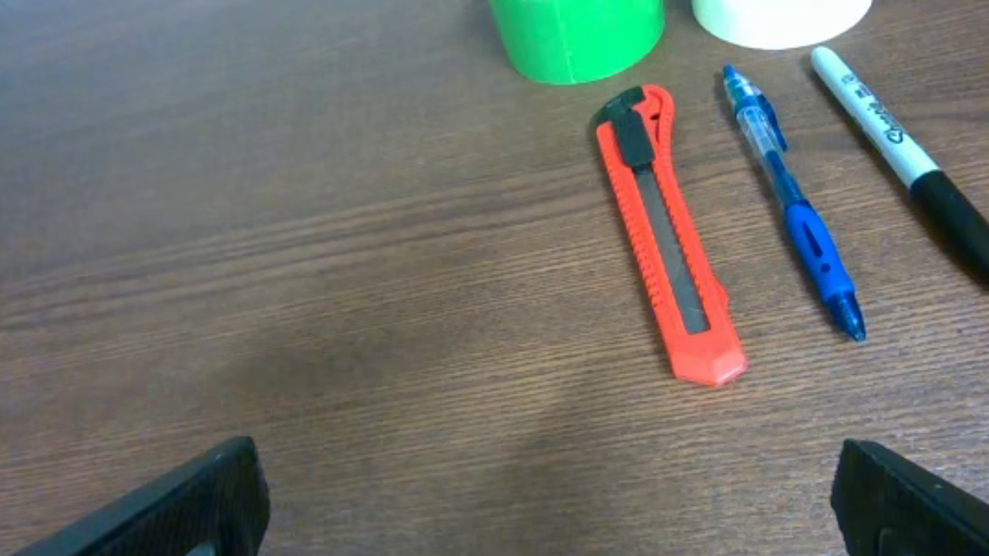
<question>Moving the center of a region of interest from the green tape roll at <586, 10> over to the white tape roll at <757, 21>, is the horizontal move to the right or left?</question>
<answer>right</answer>
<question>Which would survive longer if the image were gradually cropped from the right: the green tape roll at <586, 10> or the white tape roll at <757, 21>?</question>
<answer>the green tape roll</answer>
